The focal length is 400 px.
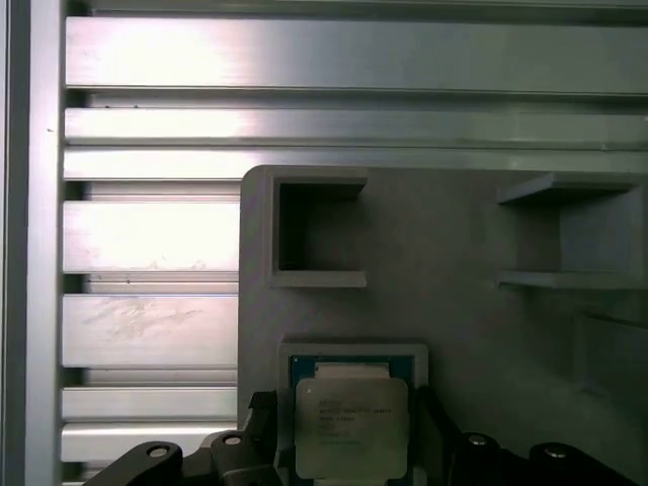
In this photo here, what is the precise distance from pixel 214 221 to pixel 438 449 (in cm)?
12.1

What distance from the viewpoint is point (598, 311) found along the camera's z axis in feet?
0.56

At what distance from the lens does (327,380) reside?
0.15 metres

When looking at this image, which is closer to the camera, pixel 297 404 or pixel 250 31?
pixel 297 404

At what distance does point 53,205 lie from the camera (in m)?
0.17

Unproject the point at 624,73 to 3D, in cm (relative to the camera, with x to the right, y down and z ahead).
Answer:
(13.6, -7.8, 17.8)

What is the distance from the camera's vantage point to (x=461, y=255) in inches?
6.61

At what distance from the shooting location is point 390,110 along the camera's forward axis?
0.580 feet

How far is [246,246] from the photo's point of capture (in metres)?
0.17

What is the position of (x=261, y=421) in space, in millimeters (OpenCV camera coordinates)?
(-19, 55, 126)

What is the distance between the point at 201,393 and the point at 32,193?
0.368 ft

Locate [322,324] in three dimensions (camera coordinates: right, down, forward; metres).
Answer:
(0.000, 0.032, 0.165)

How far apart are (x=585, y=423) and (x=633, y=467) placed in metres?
0.03

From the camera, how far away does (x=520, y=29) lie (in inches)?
6.99

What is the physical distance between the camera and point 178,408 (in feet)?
0.56

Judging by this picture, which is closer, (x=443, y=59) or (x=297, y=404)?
(x=297, y=404)

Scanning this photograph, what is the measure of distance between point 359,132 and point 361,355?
0.310ft

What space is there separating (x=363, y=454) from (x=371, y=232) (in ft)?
0.28

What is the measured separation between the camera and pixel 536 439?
0.551 feet

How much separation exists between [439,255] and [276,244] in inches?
2.95
